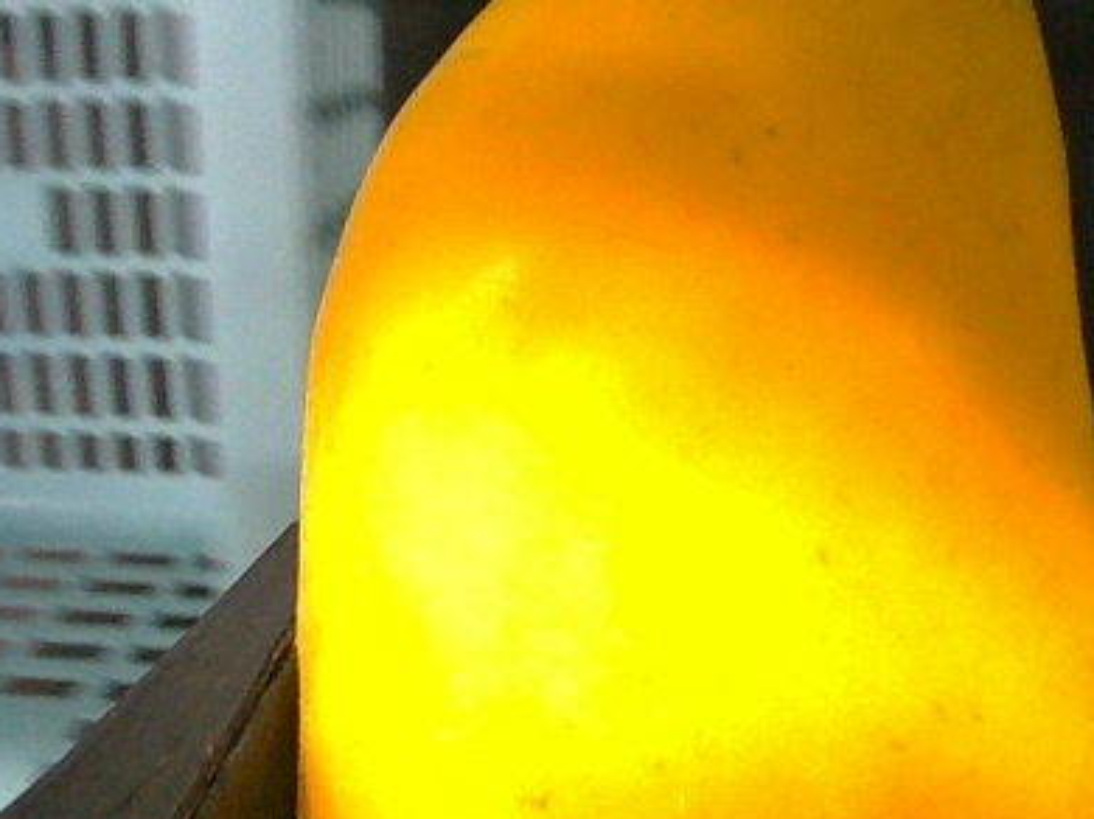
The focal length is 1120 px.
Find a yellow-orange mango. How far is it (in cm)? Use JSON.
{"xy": [719, 475], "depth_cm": 6.4}
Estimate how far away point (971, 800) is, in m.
0.062
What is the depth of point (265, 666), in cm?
7.2
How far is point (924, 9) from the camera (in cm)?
7.5
